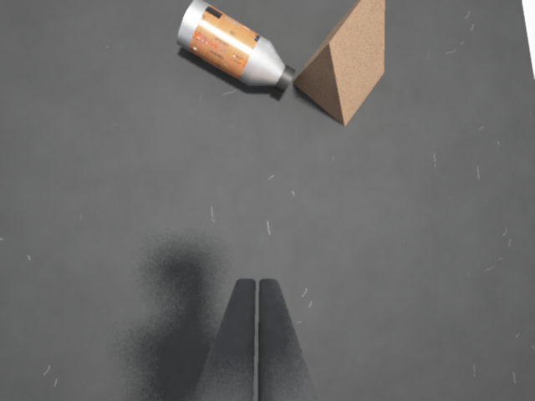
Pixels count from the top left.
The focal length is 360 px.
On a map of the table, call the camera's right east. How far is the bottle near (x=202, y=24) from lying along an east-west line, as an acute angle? Around 27°
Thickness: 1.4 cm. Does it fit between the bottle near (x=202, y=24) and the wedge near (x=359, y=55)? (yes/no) No
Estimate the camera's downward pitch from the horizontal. Around 78°
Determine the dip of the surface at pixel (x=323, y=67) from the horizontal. Around 90°
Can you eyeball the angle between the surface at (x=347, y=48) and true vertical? Around 35°
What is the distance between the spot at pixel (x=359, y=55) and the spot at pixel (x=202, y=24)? Around 17.2 cm
